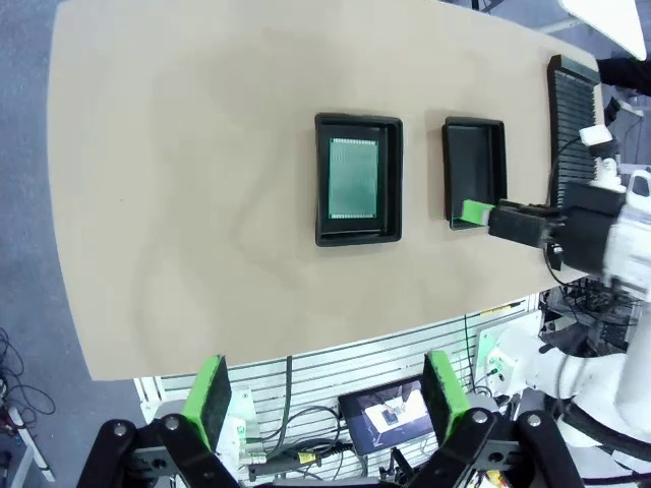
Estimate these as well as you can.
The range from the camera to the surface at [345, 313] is 591 mm.
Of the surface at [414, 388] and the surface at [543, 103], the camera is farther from the surface at [414, 388].
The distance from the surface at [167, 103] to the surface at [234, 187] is 155 mm.
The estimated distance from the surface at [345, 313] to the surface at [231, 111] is 359 mm.
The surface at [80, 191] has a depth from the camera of 427 mm.
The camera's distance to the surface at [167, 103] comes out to 444 mm.
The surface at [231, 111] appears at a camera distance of 475 mm.
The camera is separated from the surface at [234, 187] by 498 mm.
